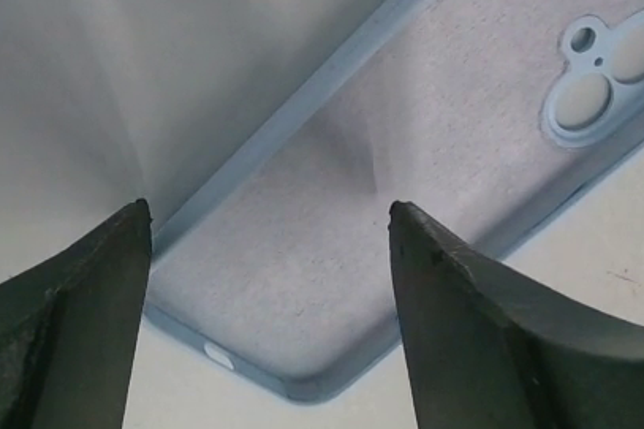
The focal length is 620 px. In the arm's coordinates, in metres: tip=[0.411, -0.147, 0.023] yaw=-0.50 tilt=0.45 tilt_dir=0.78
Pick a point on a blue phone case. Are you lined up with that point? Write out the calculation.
Blue phone case: pixel (431, 129)
Going straight down, the gripper lands at: (265, 200)
Error right in the image: about 0.042 m
Error up in the image: about 0.017 m
Image right, in the arm's axes = (cos(yaw), sin(yaw)) = (cos(-0.50), sin(-0.50)) = (0.878, -0.479)
Image up, in the arm's axes = (-sin(yaw), cos(yaw)) = (0.479, 0.878)
Move = error right * image right + error up * image up = 0.042 * (0.878, -0.479) + 0.017 * (0.479, 0.878) = (0.045, -0.005) m
New position = tip + move = (0.411, -0.147) + (0.045, -0.005) = (0.456, -0.152) m
Length of the move = sqrt(0.045^2 + (-0.005)^2) = 0.045 m
Lined up (within 0.02 m)? 0.045 >= 0.02, so no
